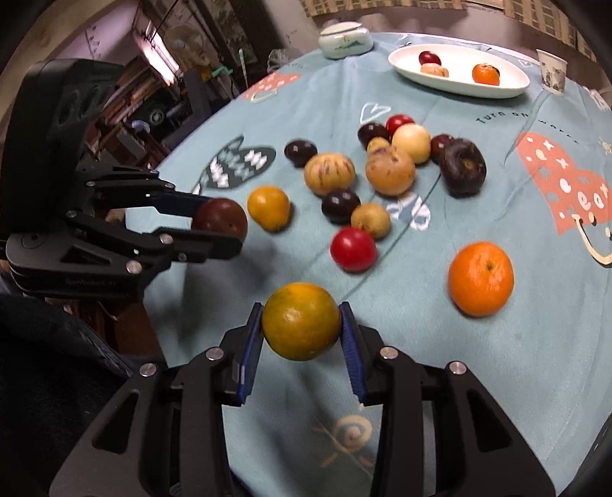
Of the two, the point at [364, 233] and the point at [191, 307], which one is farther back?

point at [191, 307]

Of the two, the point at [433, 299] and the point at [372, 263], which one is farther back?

point at [372, 263]

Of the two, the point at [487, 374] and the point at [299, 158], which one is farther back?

point at [299, 158]

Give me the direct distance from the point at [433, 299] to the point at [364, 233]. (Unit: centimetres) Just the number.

6.4

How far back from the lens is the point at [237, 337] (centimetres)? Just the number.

8.9

